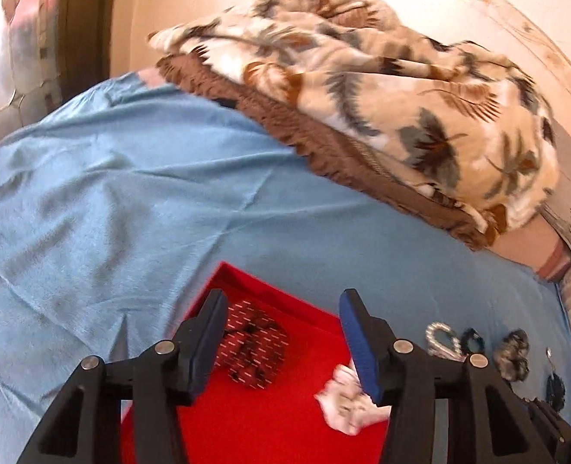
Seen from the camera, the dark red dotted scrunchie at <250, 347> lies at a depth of 213 millimetres.
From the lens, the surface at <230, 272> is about 258 millimetres away.
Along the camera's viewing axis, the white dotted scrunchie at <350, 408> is 188 millimetres out.
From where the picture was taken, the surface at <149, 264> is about 262 millimetres away.
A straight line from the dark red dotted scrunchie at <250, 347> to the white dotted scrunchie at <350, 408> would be 103 millimetres long.
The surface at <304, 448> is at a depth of 185 millimetres.
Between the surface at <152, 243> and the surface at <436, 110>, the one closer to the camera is the surface at <152, 243>.
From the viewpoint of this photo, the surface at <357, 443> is 195 millimetres away.
